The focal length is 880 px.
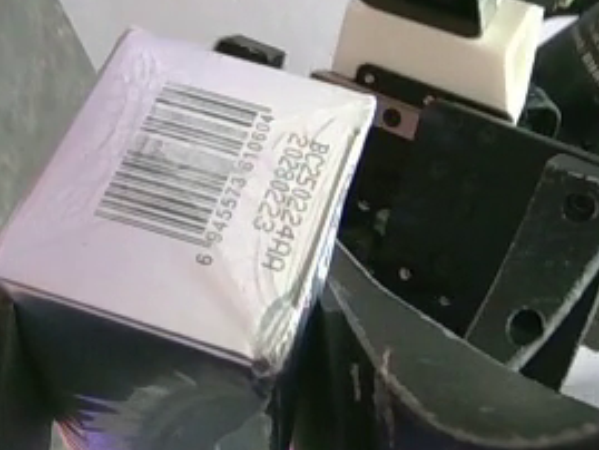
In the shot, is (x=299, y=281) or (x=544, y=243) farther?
(x=544, y=243)

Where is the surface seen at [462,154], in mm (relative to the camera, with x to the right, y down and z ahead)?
(44, -20, 245)

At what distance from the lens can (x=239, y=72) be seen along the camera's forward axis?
11.9 centimetres

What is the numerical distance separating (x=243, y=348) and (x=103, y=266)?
0.062ft

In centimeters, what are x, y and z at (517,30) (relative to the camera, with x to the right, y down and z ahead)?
(6.1, -5.5, 25.0)

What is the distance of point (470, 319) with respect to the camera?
9.35 inches

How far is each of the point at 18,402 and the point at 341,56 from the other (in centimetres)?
20.0

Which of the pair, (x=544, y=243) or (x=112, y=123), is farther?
(x=544, y=243)

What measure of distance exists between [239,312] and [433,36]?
174mm

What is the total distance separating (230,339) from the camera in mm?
100

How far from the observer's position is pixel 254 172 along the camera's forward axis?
0.11 metres

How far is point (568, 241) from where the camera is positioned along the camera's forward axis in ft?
0.75

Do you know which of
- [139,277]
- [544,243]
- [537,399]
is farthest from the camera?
[544,243]

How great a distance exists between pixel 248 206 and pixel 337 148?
1.5 centimetres

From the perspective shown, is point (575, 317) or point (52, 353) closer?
point (52, 353)

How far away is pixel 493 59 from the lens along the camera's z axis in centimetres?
25.2

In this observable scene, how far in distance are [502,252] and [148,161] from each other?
5.77 inches

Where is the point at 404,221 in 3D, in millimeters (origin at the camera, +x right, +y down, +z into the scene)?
(29, -2, 252)

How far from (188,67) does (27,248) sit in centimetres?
3.4

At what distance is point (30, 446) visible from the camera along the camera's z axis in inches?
3.99

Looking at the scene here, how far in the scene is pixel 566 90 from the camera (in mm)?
303

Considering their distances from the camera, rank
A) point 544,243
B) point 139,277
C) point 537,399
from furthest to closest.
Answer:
point 544,243
point 139,277
point 537,399

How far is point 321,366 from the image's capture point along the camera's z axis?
0.10 m
